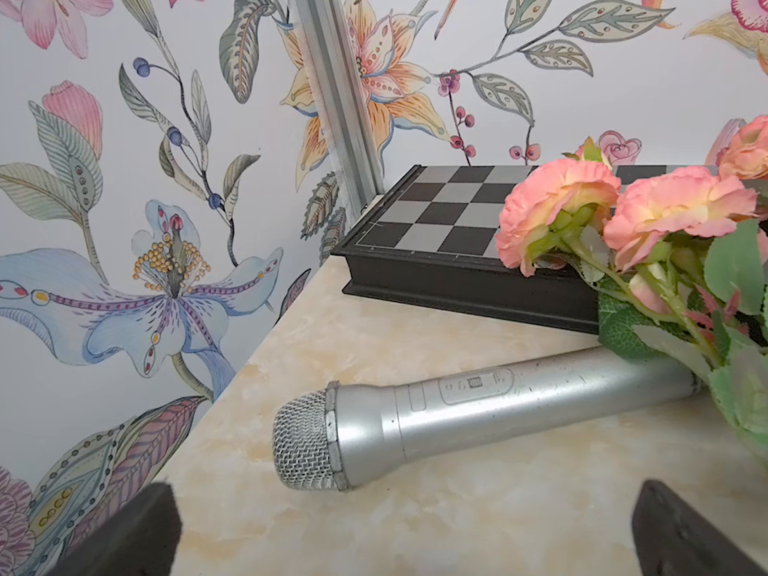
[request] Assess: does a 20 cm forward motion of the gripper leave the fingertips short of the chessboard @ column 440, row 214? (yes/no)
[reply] Yes.
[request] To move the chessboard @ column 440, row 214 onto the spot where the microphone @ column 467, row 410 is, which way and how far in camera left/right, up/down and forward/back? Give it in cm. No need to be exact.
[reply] 0 cm right, 10 cm down, 16 cm back.
